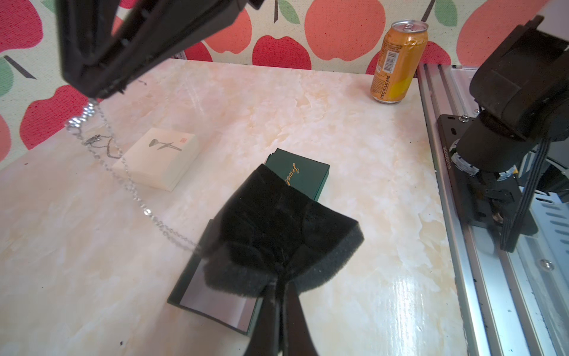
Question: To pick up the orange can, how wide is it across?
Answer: About 6.6 cm across.

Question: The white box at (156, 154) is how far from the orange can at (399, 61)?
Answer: It comes to 40.9 cm.

